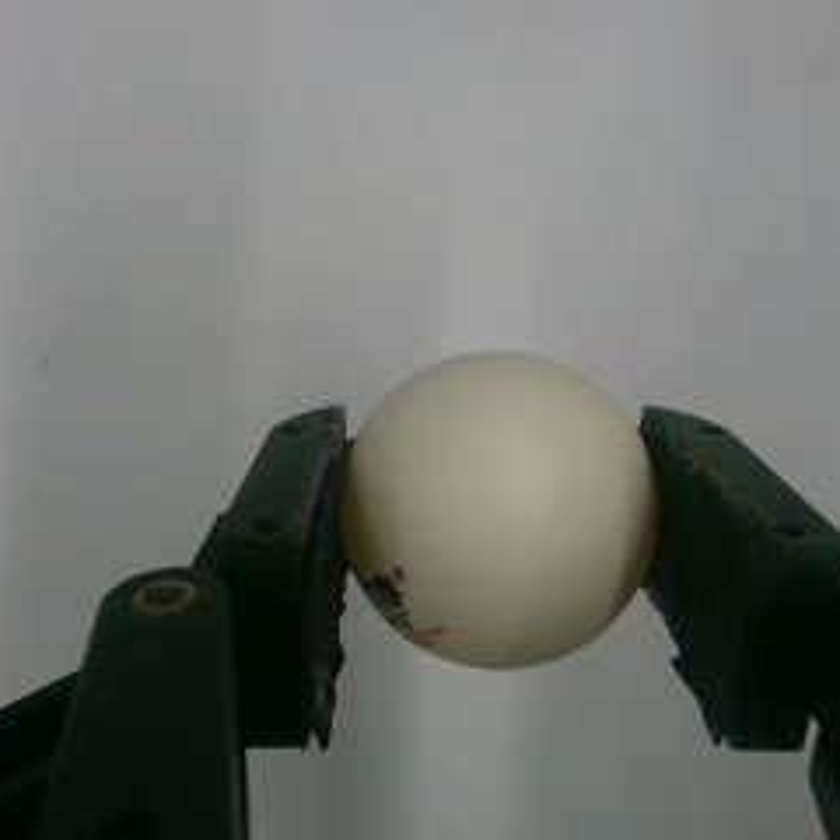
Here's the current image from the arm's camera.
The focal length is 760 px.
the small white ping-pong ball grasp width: 33 mm
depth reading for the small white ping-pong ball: 72 mm
